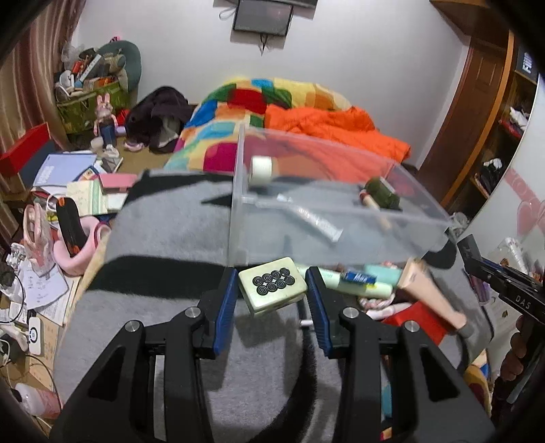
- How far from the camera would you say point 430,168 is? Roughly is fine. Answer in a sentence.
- The camera is 74 inches from point 430,168.
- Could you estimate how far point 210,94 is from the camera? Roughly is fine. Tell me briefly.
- About 29 inches.
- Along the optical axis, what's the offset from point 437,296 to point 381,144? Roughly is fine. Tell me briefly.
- 17 inches, approximately.
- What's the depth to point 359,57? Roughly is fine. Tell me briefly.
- Depth: 50 inches.
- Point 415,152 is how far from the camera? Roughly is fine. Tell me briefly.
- Estimated at 78 inches.
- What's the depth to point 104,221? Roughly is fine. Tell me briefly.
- Around 18 inches.
